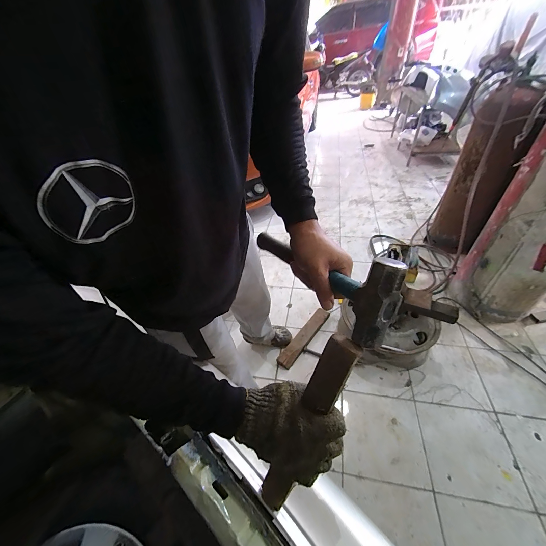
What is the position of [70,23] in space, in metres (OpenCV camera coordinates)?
(-0.119, -0.147, 0.149)

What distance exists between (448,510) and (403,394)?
0.385 metres

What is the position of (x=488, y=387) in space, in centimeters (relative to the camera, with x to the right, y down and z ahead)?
(99.5, 53.0, 117.0)

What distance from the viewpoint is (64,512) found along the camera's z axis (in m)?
0.574

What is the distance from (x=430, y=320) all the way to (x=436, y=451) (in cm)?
52.4

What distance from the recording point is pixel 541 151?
100.3 centimetres

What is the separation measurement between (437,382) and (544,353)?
2.083 feet

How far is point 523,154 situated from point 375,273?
1.385 m

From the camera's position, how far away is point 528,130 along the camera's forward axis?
1.063m

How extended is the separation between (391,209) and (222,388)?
2.649m

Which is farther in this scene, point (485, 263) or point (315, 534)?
point (485, 263)

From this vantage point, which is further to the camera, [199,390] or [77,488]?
[77,488]

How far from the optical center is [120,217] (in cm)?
23.4

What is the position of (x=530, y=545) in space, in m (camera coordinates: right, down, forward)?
(0.832, 0.882, 0.820)

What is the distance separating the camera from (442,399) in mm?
1135

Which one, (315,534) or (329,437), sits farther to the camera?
(315,534)

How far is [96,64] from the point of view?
16.4 centimetres

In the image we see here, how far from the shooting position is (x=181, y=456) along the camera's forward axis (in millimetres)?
413

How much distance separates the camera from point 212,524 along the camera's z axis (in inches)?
14.11

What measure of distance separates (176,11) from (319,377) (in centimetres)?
36.9

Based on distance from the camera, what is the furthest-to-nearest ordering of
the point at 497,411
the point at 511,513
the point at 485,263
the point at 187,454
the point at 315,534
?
the point at 485,263, the point at 497,411, the point at 511,513, the point at 187,454, the point at 315,534

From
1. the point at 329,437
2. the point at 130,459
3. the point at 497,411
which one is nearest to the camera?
the point at 329,437

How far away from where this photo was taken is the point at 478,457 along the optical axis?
98.8 centimetres
